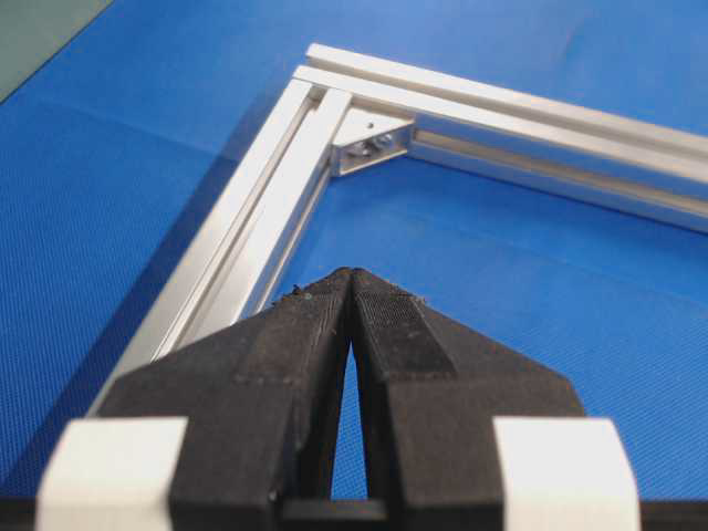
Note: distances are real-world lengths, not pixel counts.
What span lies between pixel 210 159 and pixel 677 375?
0.701ft

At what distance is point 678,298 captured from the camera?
284 mm

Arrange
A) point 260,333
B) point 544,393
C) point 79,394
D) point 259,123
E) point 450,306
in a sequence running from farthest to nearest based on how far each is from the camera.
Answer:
1. point 259,123
2. point 450,306
3. point 79,394
4. point 260,333
5. point 544,393

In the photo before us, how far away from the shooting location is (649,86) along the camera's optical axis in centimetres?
37.3

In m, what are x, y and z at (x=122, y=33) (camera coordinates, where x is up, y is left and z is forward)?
(0.123, 0.119, 0.380)

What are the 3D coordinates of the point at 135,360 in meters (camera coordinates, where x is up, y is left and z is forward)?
(-0.032, 0.067, 0.229)

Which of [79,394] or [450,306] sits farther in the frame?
[450,306]

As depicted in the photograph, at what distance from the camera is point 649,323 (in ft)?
0.904

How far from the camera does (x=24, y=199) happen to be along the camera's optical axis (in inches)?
11.82

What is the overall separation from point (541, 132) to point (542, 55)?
3.96 inches

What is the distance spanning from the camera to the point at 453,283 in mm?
283

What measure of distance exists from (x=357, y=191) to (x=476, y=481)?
0.255 meters

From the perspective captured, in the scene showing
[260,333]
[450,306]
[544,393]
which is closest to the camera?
[544,393]

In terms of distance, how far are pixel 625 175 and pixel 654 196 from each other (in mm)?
16

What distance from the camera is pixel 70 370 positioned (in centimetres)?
25.0

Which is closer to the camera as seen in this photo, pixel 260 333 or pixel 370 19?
pixel 260 333

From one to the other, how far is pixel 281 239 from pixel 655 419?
0.151m

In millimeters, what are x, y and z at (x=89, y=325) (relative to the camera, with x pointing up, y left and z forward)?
(-24, 94, 262)

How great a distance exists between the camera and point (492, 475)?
0.209 feet

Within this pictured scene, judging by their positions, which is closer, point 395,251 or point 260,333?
point 260,333

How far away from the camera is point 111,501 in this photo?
6.2 cm

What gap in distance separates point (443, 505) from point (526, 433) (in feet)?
0.040

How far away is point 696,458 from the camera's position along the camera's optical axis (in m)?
0.240
